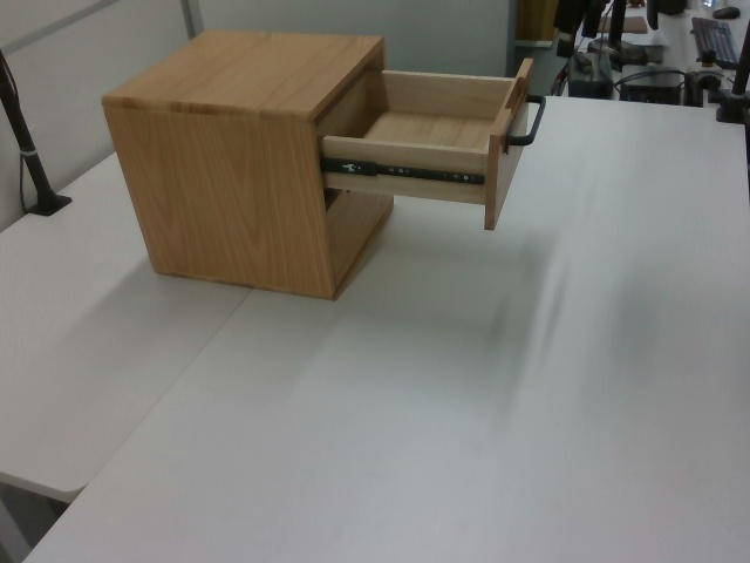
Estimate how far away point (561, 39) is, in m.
0.988
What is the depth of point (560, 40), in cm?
99.0
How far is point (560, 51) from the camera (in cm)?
99.8
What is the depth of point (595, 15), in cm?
104.4
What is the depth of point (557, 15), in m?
0.958
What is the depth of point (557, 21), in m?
0.961
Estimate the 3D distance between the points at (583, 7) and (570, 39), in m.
0.043
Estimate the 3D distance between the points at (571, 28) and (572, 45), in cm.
3.7
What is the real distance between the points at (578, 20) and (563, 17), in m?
0.022
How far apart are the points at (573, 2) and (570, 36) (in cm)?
5.2
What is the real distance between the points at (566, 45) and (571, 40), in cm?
0.9
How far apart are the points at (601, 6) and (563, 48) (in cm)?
10.0
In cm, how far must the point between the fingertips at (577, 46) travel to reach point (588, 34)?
4.4
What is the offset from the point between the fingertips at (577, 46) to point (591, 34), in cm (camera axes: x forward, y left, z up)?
2.3, -2.7, 2.5
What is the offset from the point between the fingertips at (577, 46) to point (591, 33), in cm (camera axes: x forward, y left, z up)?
2.2, -2.7, 2.6
